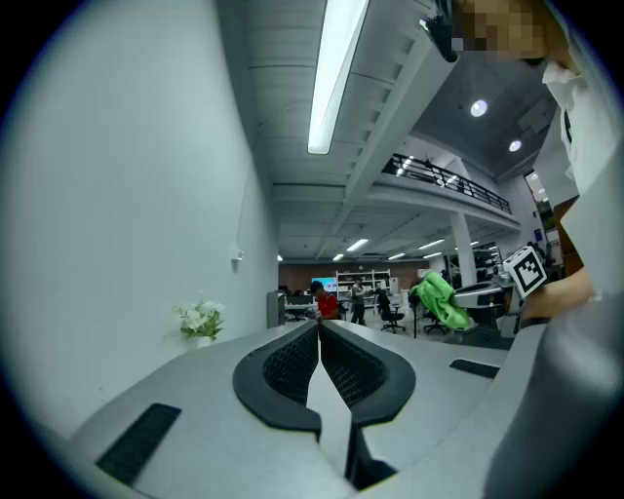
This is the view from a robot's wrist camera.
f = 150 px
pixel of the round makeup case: Not in this picture
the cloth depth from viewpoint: 0.8 feet
